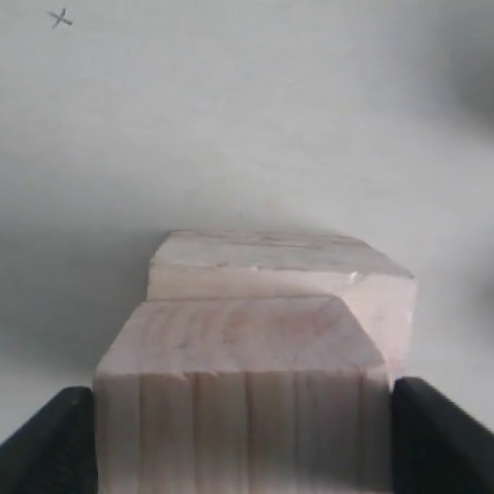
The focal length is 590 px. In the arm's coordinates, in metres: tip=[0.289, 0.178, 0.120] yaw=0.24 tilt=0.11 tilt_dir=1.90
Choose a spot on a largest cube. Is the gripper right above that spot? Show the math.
Largest cube: pixel (276, 267)
Spot straight below the gripper: (240, 429)
Error right in the image: about 0.012 m
Error up in the image: about 0.018 m
Image right, in the arm's axes = (cos(yaw), sin(yaw)) = (cos(0.24), sin(0.24)) = (0.971, 0.238)
Image up, in the arm's axes = (-sin(yaw), cos(yaw)) = (-0.238, 0.971)
Move = error right * image right + error up * image up = 0.012 * (0.971, 0.238) + 0.018 * (-0.238, 0.971) = (0.007, 0.020) m
New position = tip + move = (0.289, 0.178) + (0.007, 0.020) = (0.296, 0.198) m
Length of the move = sqrt(0.007^2 + 0.020^2) = 0.021 m
Lined up (within 0.02 m)? 0.021 >= 0.02, so no
